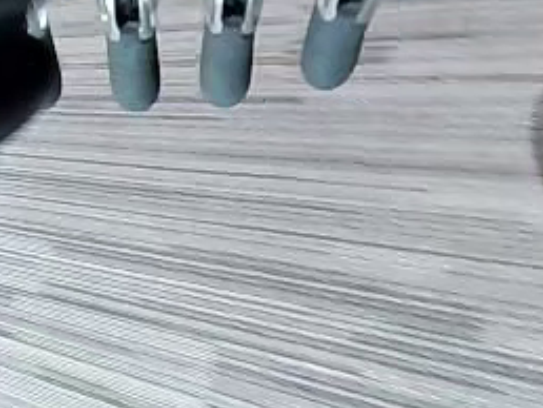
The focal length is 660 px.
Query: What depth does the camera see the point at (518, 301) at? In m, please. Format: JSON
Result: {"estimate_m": 0.656}
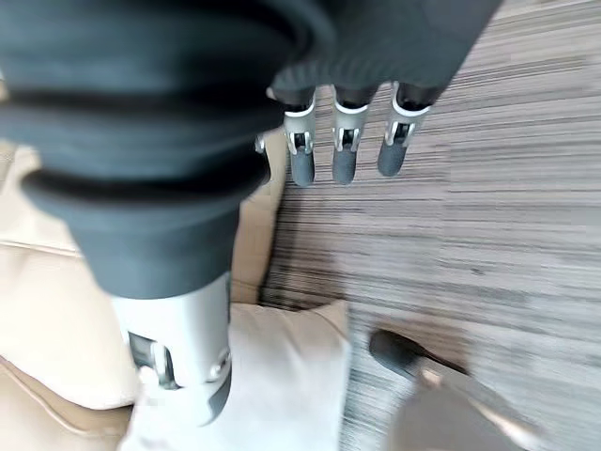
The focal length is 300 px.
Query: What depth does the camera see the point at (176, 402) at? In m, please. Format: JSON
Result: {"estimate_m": 0.088}
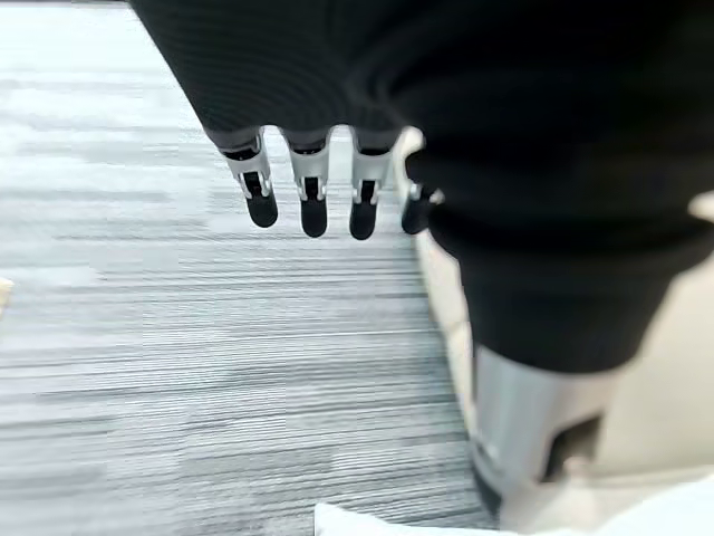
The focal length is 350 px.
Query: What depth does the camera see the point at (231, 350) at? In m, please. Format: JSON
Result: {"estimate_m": 0.530}
